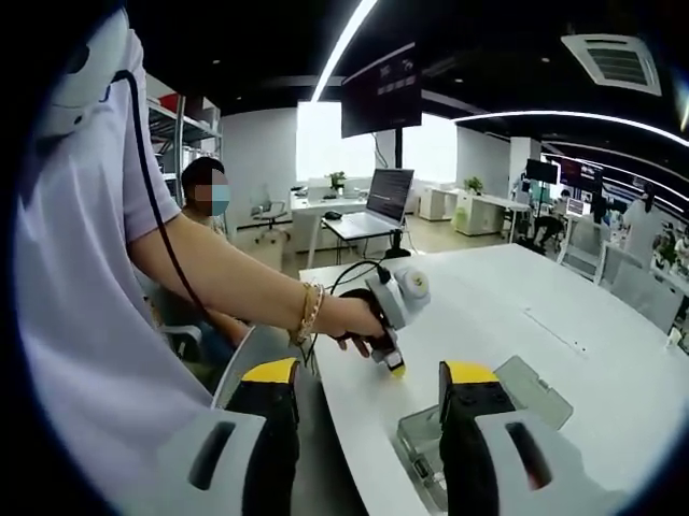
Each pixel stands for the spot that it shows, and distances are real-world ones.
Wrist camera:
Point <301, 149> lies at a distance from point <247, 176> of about 1.29 metres.
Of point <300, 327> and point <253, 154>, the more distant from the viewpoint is point <253, 154>.
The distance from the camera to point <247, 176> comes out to 4.09 metres.
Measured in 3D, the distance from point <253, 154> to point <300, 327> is 4.91 metres.
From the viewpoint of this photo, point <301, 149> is 4.22 metres away.
